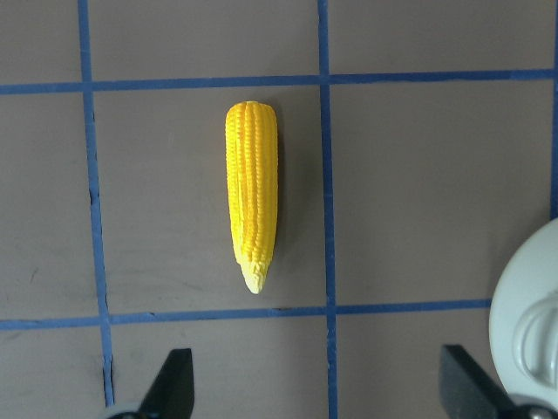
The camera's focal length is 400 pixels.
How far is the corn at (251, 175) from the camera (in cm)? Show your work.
Real span ≈ 18.5 cm
Edge pixels: (251, 101), (251, 291)
Apparent span = 291 − 101 = 190 px
Depth = focal length × real span / apparent span = 400 × 18.5 / 190 = 38.9 cm
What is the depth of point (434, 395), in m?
0.445
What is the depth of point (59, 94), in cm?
40.8
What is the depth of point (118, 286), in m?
0.427
